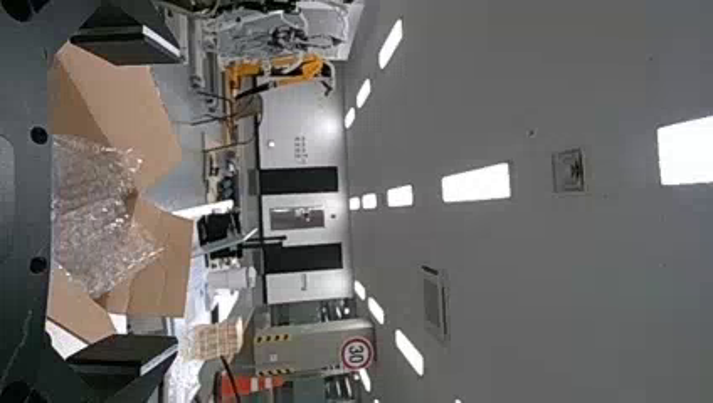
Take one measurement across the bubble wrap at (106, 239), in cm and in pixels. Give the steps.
True span ≈ 13.4 cm
Endpoints: (106, 148), (106, 291)
Apparent span = 291 − 148 = 143 px
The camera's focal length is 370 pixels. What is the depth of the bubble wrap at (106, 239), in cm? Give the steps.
Distance = focal length × true span ÷ apparent span = 370 × 13.4 ÷ 143 = 34.7 cm
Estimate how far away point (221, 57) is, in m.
5.114
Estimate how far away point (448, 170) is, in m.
3.893
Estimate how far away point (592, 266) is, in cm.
203.1
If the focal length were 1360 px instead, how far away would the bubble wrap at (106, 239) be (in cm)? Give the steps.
Distance = focal length × true span ÷ apparent span = 1360 × 13.4 ÷ 143 = 127.4 cm
